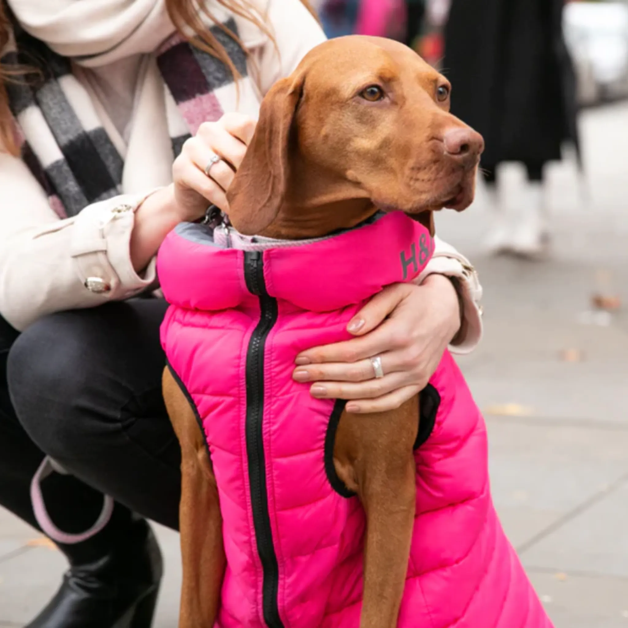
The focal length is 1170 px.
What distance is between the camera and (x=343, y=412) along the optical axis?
2.12 meters

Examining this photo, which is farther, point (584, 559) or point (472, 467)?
point (584, 559)

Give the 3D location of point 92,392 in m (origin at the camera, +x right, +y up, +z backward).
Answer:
(-0.47, -0.17, -2.49)

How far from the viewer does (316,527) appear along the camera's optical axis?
2.15 metres

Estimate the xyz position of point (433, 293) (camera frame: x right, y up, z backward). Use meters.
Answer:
(0.23, 0.04, -2.26)

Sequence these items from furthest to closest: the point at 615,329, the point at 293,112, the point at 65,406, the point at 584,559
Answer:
1. the point at 615,329
2. the point at 584,559
3. the point at 65,406
4. the point at 293,112

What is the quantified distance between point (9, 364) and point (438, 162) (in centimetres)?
115

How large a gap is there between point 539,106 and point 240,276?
5.14 meters

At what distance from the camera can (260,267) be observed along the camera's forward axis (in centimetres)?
207

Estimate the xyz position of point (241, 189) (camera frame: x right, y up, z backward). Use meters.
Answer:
(-0.12, 0.21, -2.03)

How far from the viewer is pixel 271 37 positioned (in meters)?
2.61

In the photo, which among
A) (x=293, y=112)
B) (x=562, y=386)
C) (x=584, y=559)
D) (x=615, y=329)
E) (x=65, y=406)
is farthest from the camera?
(x=615, y=329)

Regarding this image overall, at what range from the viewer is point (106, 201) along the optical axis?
241 cm

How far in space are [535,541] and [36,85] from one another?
1.88 m

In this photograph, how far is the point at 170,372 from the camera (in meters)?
2.23

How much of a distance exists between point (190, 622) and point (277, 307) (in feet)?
2.26

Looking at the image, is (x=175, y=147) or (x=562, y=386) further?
(x=562, y=386)

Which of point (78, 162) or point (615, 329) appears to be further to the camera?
point (615, 329)

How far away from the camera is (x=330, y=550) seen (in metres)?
2.20

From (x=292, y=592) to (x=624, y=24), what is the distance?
20.5 metres

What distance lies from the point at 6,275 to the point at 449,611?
1.14 meters

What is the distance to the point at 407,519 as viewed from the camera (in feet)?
7.08

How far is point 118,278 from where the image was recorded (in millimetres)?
2381
